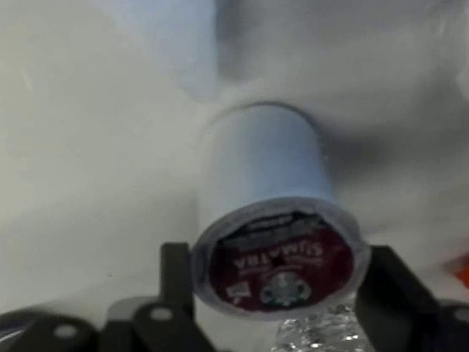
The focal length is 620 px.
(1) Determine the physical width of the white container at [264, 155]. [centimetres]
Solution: 4cm
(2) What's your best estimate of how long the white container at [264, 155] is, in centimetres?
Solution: 6cm
